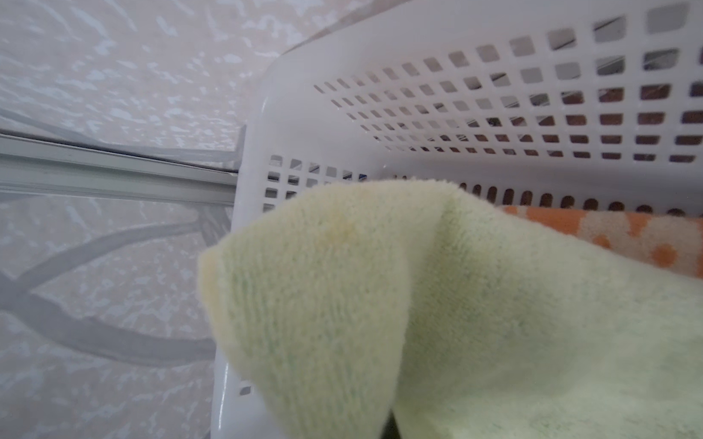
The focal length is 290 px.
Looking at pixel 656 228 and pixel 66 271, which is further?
pixel 66 271

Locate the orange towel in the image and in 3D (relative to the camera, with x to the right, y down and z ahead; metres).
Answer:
(659, 244), at (0.119, 0.009, 0.109)

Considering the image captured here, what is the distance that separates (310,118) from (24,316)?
10.08 inches

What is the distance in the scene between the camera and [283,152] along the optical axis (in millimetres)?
196

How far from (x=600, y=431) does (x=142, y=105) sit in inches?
11.42

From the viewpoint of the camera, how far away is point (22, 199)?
0.748ft

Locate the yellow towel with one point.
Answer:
(481, 315)

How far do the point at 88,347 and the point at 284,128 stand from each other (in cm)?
23.7

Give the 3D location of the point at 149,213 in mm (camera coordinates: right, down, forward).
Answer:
(-195, -5, 283)

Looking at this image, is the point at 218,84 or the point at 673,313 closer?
the point at 673,313

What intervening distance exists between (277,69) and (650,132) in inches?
6.86

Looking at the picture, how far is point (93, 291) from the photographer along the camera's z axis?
0.25 m

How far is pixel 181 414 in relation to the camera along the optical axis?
280 mm

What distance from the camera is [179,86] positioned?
0.18m

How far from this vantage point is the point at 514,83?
10.4cm

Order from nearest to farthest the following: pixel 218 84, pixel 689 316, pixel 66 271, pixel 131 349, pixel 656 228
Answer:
pixel 689 316, pixel 656 228, pixel 218 84, pixel 66 271, pixel 131 349

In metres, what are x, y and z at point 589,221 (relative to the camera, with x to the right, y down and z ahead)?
(0.105, 0.001, 0.125)

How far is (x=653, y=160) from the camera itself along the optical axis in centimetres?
11.6

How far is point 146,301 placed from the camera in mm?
275
